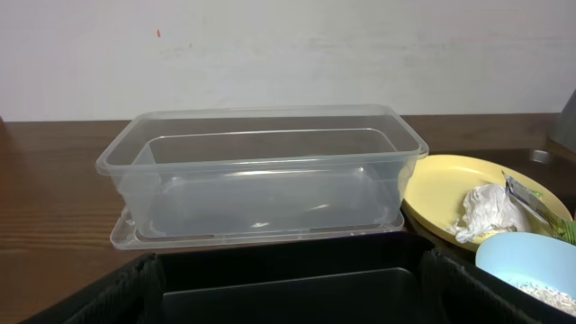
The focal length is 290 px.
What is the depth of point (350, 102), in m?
0.59
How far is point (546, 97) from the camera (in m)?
0.61
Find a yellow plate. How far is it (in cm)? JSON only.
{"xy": [448, 175], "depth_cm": 41.9}
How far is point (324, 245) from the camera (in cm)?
26.8
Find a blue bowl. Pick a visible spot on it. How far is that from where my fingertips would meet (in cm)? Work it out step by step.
Where the fingertips would meet: pixel (287, 266), depth ≈ 9.5 cm
Blue bowl: pixel (525, 257), depth ≈ 25.9 cm
Forward = object depth - fingertip depth = 25.9 - 9.5 = 16.4 cm
Right of the fingertips ≈ 21.1 cm
Down from the fingertips ≈ 5.2 cm
Straight-line distance = sqrt(forward^2 + right^2 + down^2) = sqrt(16.4^2 + 21.1^2 + 5.2^2) = 27.2 cm
